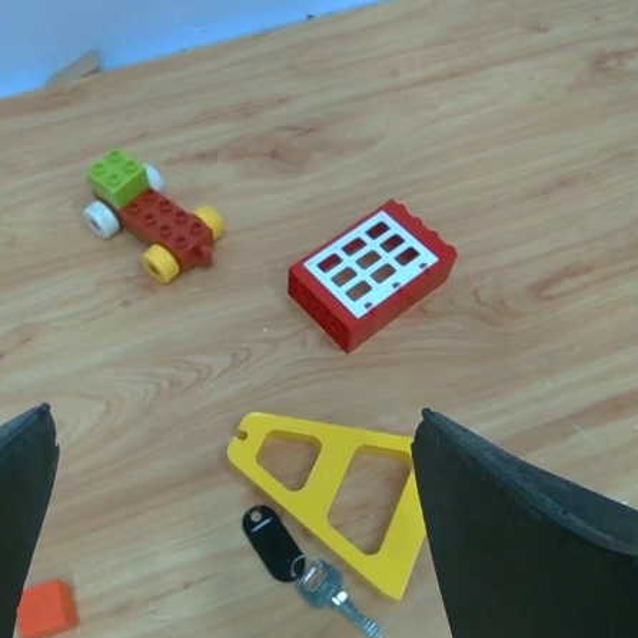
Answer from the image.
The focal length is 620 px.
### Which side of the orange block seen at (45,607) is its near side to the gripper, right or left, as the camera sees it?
Right.

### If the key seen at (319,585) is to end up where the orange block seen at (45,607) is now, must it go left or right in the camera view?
Left.

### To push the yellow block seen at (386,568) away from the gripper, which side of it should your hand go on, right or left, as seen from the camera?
Left.

